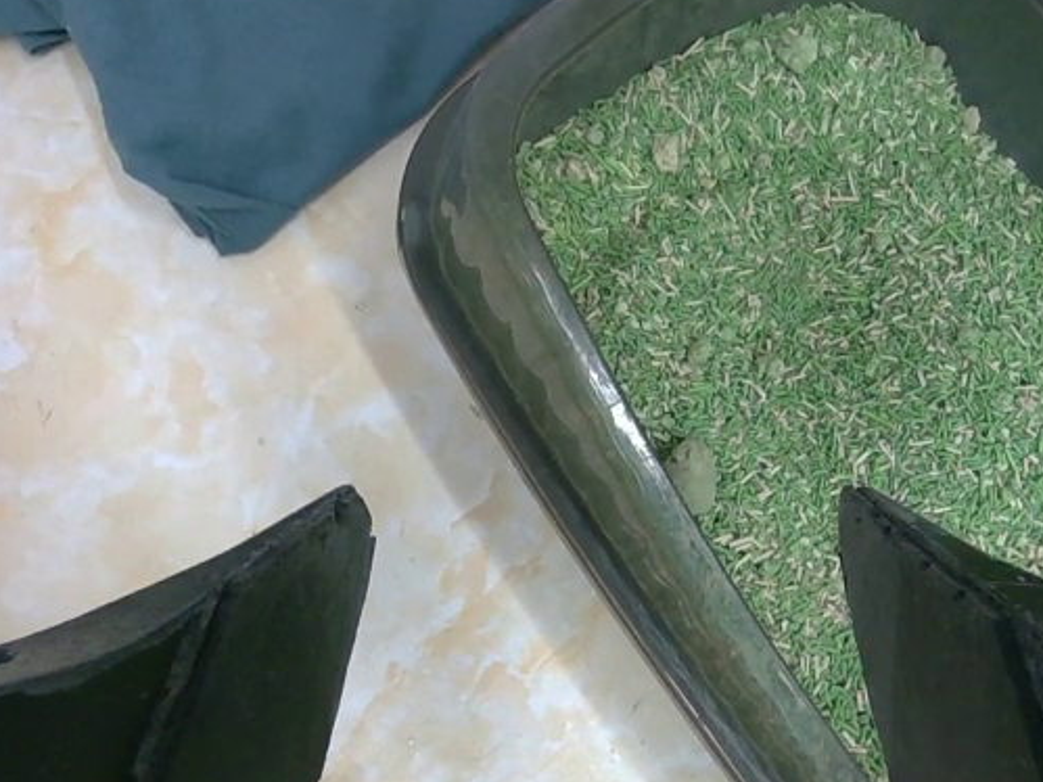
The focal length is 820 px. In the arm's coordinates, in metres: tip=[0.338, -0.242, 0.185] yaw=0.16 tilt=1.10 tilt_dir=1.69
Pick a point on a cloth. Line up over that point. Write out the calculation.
Cloth: pixel (262, 42)
Where the gripper would land: (585, 544)
Offset right in the image ≈ -0.120 m
Offset up in the image ≈ 0.184 m
Image right, in the arm's axes = (cos(yaw), sin(yaw)) = (cos(0.16), sin(0.16)) = (0.987, 0.159)
Image up, in the arm's axes = (-sin(yaw), cos(yaw)) = (-0.159, 0.987)
Move = offset right · image right + offset up · image up = -0.120 · (0.987, 0.159) + 0.184 · (-0.159, 0.987) = (-0.148, 0.163) m
Target = tip + move = (0.338, -0.242) + (-0.148, 0.163) = (0.190, -0.079) m
Distance to move = √((-0.148)² + 0.163²) = 0.220 m
Lined up to begin with (within 0.02 m)? 0.220 ≥ 0.02, so no
